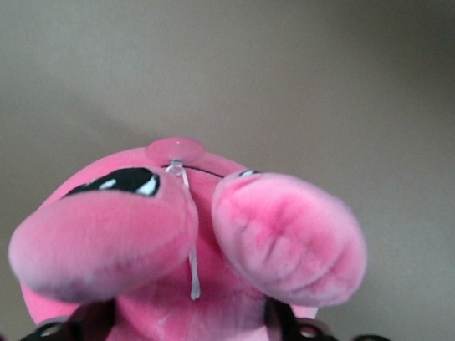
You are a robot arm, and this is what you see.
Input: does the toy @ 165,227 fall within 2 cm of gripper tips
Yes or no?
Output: no
